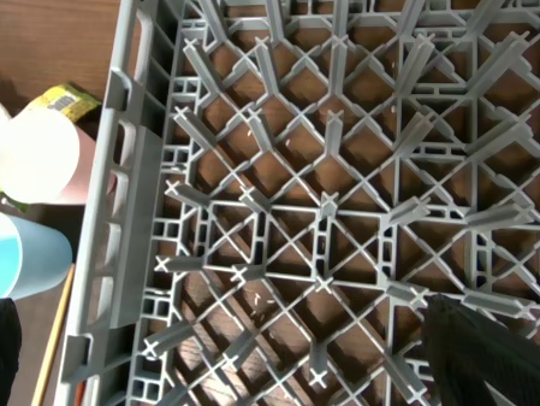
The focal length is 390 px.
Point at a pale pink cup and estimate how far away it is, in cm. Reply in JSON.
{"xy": [45, 153], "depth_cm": 30.6}
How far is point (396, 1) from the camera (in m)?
0.342
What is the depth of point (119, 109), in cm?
30.0
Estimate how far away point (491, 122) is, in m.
0.303
